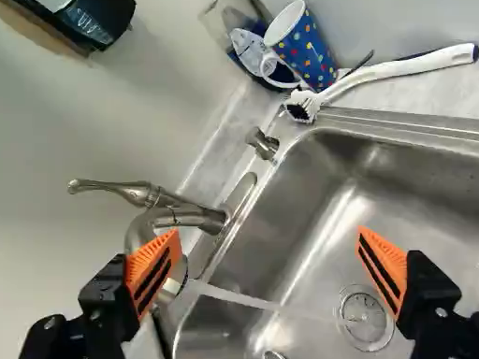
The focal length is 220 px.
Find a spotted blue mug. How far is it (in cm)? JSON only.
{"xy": [296, 41], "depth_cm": 35.8}
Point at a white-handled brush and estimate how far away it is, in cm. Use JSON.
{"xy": [304, 103], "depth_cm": 40.1}
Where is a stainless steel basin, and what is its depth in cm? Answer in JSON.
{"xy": [459, 191], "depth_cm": 31.7}
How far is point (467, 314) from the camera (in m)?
0.33
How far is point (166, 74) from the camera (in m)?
0.42
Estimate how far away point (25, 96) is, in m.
0.33
